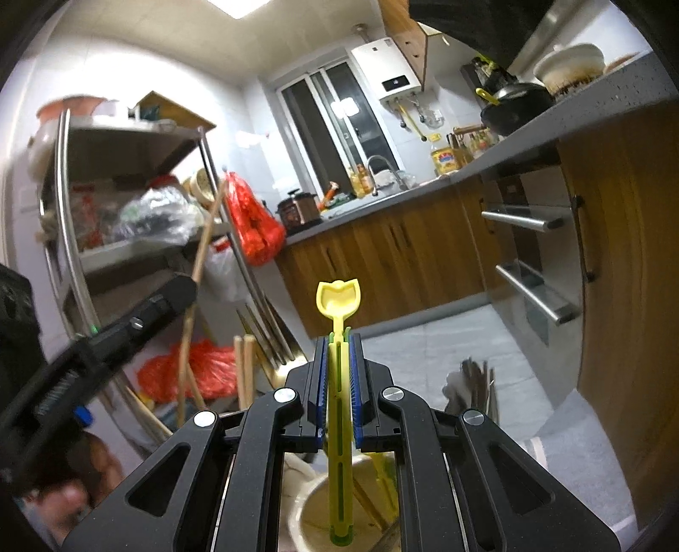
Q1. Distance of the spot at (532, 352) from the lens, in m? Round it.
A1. About 0.74 meters from the camera.

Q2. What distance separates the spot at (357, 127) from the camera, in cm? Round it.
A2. Maybe 193 centimeters.

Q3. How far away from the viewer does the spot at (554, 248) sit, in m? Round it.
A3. Roughly 0.43 meters from the viewpoint.

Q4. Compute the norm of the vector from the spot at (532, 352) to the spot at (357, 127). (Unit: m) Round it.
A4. Straight line: 2.03 meters.

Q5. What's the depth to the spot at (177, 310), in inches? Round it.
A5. Somewhere near 4 inches.

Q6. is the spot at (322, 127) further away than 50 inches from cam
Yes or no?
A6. yes

